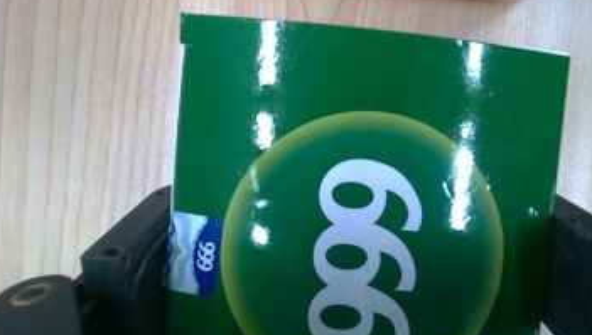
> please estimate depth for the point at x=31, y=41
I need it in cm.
about 14 cm
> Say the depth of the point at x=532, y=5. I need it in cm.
about 15 cm
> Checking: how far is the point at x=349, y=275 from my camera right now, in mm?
about 70 mm
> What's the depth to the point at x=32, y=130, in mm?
about 145 mm
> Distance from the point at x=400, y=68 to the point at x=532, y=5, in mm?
about 118 mm
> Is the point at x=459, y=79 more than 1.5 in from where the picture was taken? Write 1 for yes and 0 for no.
1
